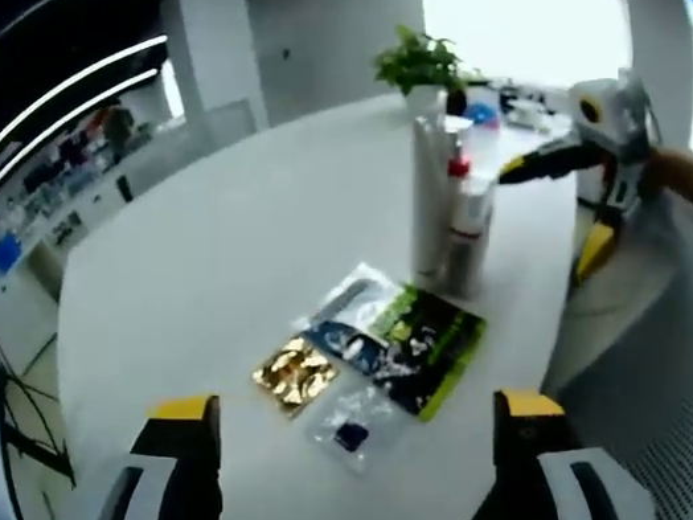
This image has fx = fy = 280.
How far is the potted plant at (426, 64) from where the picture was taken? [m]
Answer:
0.795 m, roughly.
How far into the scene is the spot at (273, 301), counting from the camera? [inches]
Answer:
Maybe 12.4 in.
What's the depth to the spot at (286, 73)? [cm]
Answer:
252.9 cm, roughly.
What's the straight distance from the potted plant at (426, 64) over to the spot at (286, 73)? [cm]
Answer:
approx 238.3 cm
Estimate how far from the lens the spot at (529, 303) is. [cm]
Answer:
Somewhere near 25.5 cm.
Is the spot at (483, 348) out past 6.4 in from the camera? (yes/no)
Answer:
Yes.
